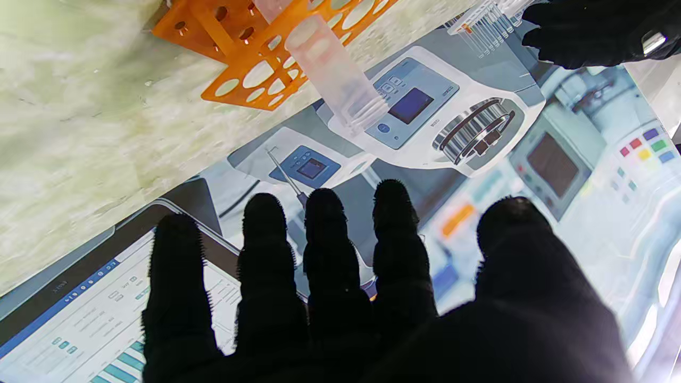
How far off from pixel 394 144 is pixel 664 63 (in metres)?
2.60

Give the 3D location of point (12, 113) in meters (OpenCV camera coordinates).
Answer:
(-0.183, -0.045, 0.159)

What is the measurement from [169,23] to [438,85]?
784 millimetres

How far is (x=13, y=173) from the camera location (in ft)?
0.65

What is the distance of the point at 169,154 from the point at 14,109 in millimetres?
176

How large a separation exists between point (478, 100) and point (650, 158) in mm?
782

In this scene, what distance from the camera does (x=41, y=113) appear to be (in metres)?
0.17

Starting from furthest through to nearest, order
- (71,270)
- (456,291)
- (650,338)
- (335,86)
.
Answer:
(650,338) > (456,291) > (71,270) > (335,86)

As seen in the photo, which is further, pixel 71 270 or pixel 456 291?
pixel 456 291

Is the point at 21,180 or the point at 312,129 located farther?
the point at 312,129

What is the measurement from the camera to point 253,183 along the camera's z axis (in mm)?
603

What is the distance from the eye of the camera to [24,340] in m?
0.45

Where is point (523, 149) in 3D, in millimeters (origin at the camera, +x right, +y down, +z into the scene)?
(554, -127, 867)

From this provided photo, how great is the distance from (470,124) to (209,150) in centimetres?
70.0

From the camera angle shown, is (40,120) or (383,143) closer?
(40,120)

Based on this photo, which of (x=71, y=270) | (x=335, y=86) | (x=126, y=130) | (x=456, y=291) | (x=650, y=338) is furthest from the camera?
(x=650, y=338)

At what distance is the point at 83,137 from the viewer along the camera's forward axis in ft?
0.71

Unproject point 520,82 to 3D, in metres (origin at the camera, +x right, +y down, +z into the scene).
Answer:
(0.601, -0.363, 0.957)

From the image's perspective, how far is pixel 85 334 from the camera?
1.549 ft

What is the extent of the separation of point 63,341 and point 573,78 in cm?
155.9

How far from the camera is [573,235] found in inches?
33.38

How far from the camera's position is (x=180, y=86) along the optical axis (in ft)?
0.78

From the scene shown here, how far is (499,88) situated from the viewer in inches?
35.71
